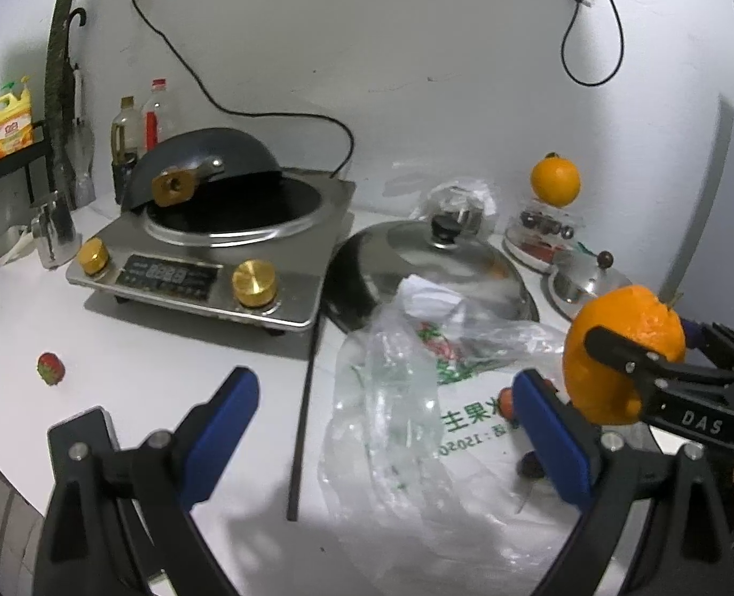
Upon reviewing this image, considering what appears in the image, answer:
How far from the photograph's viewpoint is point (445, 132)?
0.579 metres

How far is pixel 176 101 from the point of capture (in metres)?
0.555

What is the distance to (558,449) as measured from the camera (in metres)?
0.073

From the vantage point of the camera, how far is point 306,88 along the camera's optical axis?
549mm

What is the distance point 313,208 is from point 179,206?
7.32 inches

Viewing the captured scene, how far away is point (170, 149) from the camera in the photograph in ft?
1.252

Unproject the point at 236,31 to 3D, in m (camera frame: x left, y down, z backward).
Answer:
(0.285, -0.549, -0.474)

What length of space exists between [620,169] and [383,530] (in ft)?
2.721

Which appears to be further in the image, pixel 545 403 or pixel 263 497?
pixel 263 497

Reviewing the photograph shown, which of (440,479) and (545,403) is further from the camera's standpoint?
(440,479)

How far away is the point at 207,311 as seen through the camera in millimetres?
274

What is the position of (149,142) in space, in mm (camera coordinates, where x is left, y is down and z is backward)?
(456, -312, -511)

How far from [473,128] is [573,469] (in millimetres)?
653

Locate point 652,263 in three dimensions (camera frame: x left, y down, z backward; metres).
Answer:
(-0.815, -0.088, -0.668)

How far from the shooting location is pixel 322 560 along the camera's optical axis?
16.8cm

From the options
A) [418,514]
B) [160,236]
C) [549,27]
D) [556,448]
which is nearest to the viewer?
[556,448]

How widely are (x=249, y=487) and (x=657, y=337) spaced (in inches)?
11.35

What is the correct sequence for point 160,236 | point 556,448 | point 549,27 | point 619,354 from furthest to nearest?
1. point 549,27
2. point 160,236
3. point 619,354
4. point 556,448

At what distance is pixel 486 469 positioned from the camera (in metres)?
0.239

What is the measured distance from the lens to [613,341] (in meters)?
0.138

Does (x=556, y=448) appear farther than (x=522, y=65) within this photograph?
No

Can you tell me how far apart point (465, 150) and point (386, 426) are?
22.56 inches

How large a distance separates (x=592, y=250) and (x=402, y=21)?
2.270 ft
